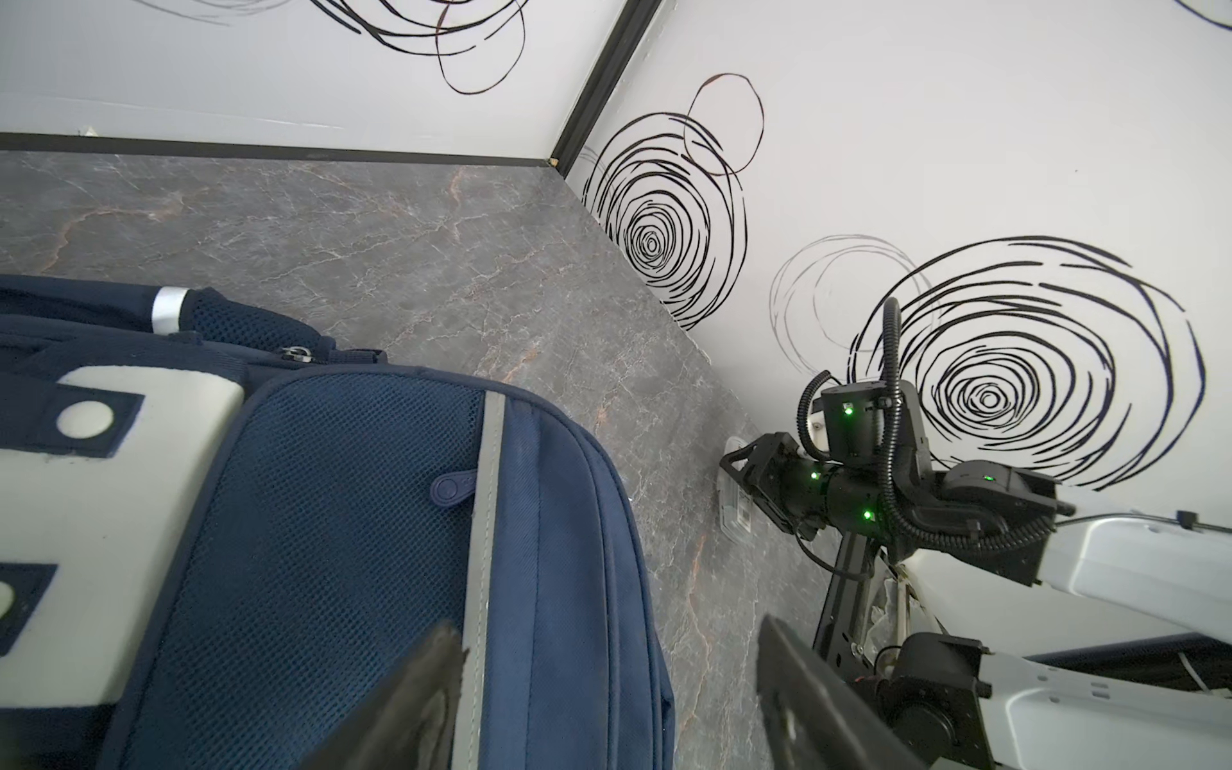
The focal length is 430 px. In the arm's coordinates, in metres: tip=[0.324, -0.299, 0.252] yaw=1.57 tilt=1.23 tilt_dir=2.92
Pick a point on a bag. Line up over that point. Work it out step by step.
Bag: pixel (276, 501)
Where the gripper would land: (382, 731)
Gap right in the picture ≈ -0.084 m
Gap up in the picture ≈ 0.059 m
Picture right, in the arm's axes = (cos(yaw), sin(yaw)) = (cos(1.57), sin(1.57)) = (0.001, 1.000)
Picture up, in the arm's axes = (-sin(yaw), cos(yaw)) = (-1.000, 0.001)
Move = gap right · picture right + gap up · picture up = -0.084 · (0.001, 1.000) + 0.059 · (-1.000, 0.001) = (-0.059, -0.084) m
Target = tip + move = (0.324, -0.299) + (-0.059, -0.084) = (0.265, -0.383) m
Distance to move = √((-0.059)² + (-0.084)²) = 0.103 m
Lined up before moving (within 0.02 m)? 0.103 ≥ 0.02, so no
